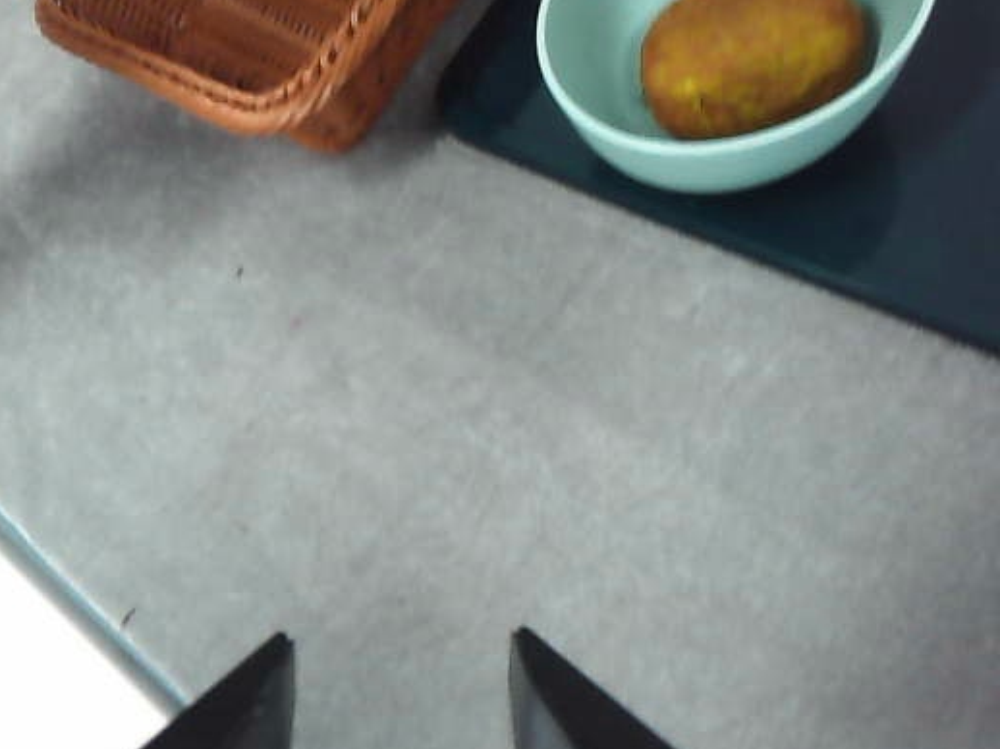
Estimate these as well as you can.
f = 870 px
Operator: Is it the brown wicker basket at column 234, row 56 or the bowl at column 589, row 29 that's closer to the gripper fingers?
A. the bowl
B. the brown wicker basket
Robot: A. the bowl
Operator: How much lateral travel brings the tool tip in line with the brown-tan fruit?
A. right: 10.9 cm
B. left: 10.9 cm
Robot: A. right: 10.9 cm
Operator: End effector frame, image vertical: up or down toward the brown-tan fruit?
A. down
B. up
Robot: B. up
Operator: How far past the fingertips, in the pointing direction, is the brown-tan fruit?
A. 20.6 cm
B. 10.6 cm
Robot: A. 20.6 cm
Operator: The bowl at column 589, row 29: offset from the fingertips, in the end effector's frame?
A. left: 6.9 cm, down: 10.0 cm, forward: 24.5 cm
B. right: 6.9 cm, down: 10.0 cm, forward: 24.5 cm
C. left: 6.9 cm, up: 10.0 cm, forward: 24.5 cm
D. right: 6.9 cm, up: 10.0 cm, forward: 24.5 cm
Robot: D. right: 6.9 cm, up: 10.0 cm, forward: 24.5 cm
